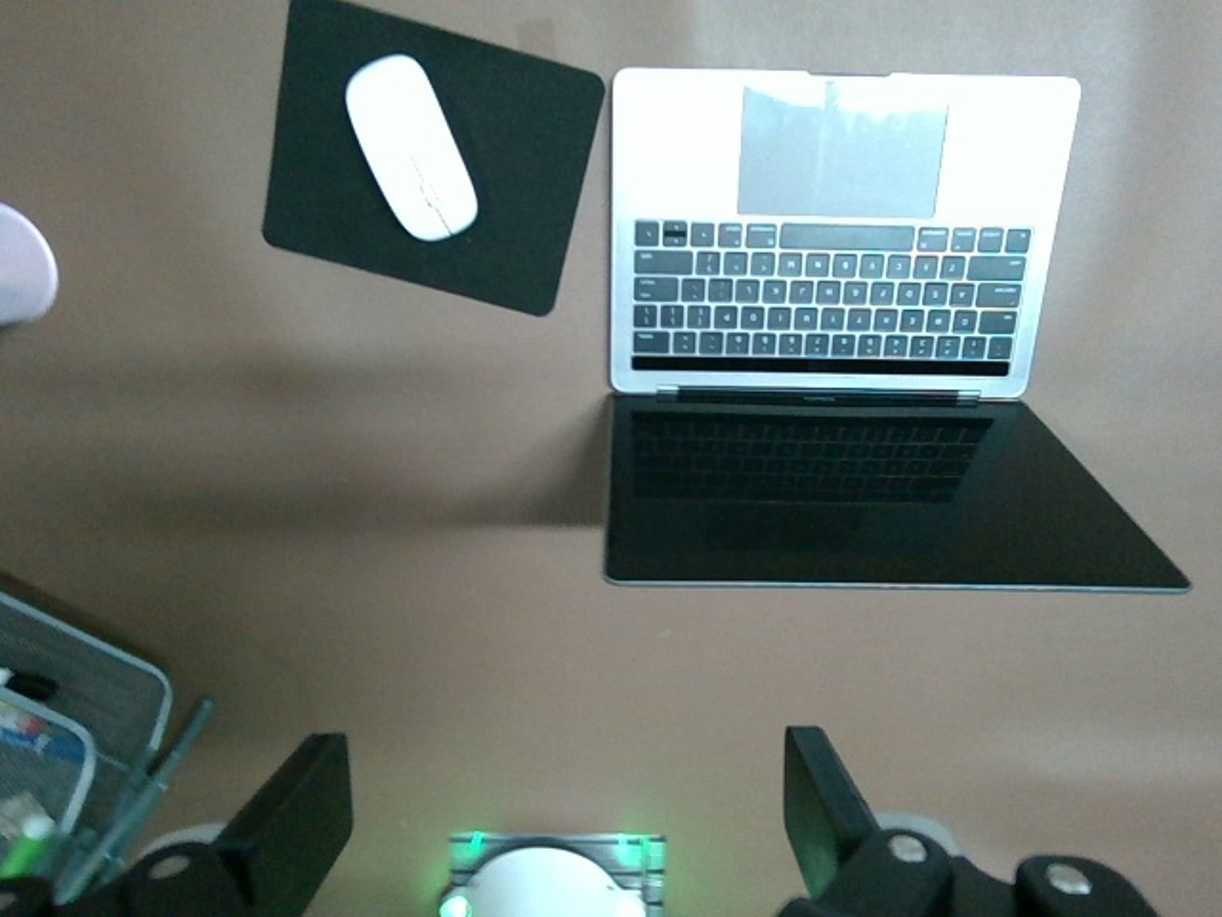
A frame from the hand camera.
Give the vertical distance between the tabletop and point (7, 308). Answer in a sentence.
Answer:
It's 1.3 inches up.
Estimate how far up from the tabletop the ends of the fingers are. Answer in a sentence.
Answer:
The drop is 15.6 inches.
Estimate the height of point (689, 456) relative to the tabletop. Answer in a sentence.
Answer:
It's 3.2 inches up.
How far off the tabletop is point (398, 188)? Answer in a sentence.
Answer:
It's 0.8 inches up.
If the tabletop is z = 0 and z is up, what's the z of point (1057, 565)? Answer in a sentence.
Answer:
Its height is 7.4 inches.
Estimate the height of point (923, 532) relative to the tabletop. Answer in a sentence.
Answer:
It's 6.1 inches up.
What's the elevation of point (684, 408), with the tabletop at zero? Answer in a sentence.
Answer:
It's 0.7 inches up.
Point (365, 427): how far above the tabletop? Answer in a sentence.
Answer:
Its height is 0.0 inches.
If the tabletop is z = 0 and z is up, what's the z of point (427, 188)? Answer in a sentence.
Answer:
Its height is 0.7 inches.
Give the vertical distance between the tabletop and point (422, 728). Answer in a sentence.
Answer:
It's 0.0 inches up.
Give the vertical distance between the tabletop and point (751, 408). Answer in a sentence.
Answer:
Its height is 0.6 inches.
